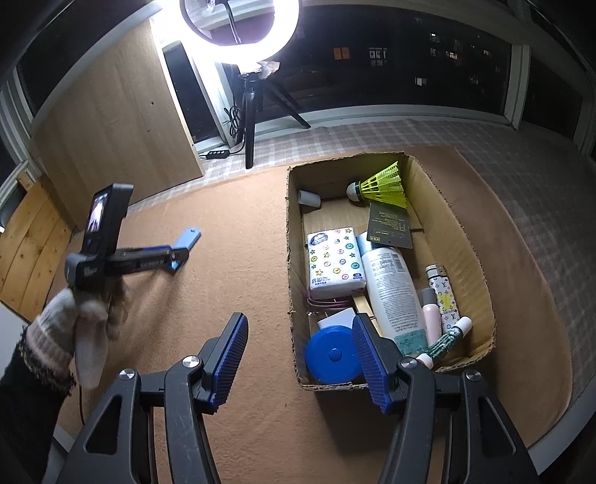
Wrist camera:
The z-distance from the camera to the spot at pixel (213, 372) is 0.070 meters.
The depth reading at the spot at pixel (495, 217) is 0.260 meters.
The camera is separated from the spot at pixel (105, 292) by 0.193 meters.
